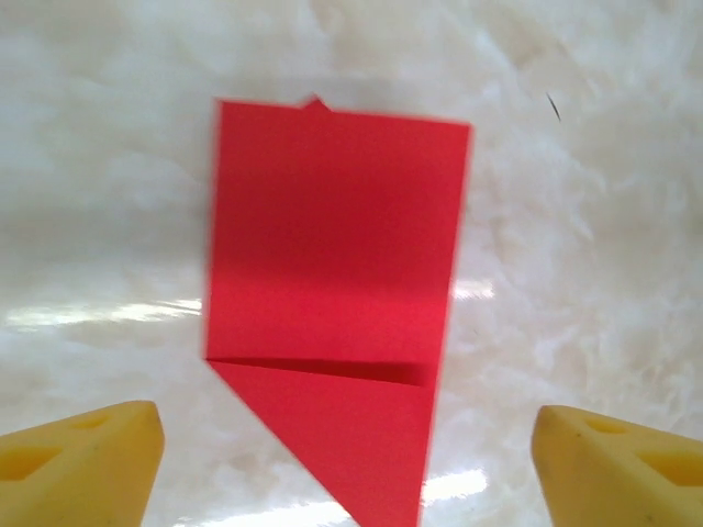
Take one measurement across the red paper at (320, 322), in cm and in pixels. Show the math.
True size ≈ 14.8 cm
Edge pixels: (303, 463), (346, 112)
Size in the image = √((346 - 303)² + (463 - 112)²) = 354 px
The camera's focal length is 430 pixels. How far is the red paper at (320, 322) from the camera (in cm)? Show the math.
Distance from the camera = focal length · true size / size in the image = 430 · 14.8 / 354 = 18.0 cm
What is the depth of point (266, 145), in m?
0.174
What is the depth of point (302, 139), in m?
0.178
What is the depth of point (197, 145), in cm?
16.8
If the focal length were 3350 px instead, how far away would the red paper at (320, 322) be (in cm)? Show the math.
Distance from the camera = focal length · true size / size in the image = 3350 · 14.8 / 354 = 140.1 cm
